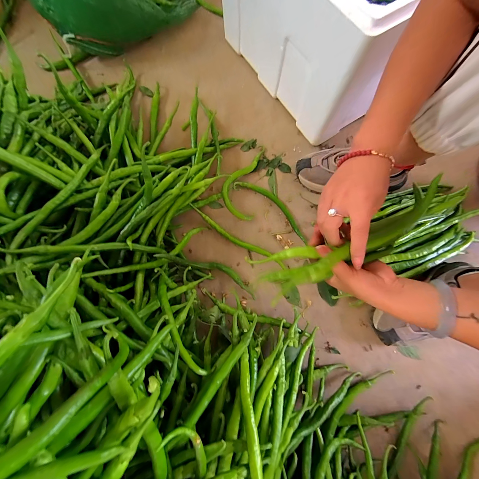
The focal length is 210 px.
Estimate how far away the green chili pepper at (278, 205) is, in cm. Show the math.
Edges: (235, 182), (307, 241)
Actual size ≈ 21.4 cm
Size in the image = sqrt((307 - 235)^2 + (241 - 182)^2) = 93 px
Distance = focal length * actual size / size in the image = 210 * 21.4 / 93 = 48.3 cm
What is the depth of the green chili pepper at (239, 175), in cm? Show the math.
Edges: (260, 151), (249, 220)
Actual size ≈ 16.2 cm
Size in the image = sqrt((260 - 249)^2 + (220 - 151)^2) = 70 px
Distance = focal length * actual size / size in the image = 210 * 16.2 / 70 = 48.6 cm
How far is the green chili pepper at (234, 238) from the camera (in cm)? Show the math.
Edges: (193, 208), (268, 255)
Actual size ≈ 19.7 cm
Size in the image = sqrt((268 - 193)^2 + (255 - 208)^2) = 89 px
Distance = focal length * actual size / size in the image = 210 * 19.7 / 89 = 46.5 cm
